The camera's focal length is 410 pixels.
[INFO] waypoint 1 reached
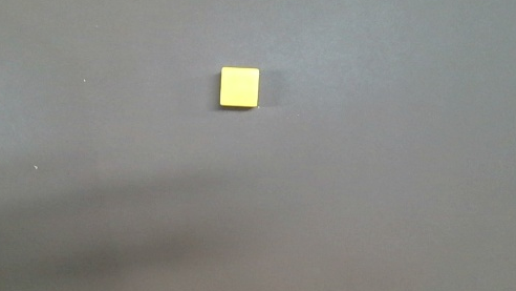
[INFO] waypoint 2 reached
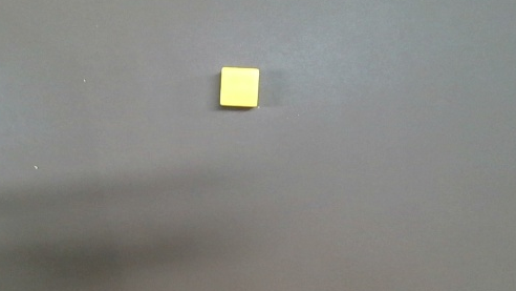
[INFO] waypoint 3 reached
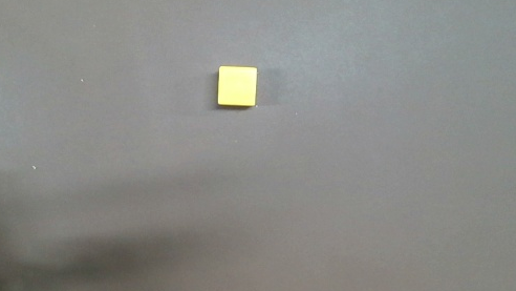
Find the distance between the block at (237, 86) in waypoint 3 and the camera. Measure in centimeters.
54.3 centimetres
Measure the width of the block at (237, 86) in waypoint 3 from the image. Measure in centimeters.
5.3 centimetres
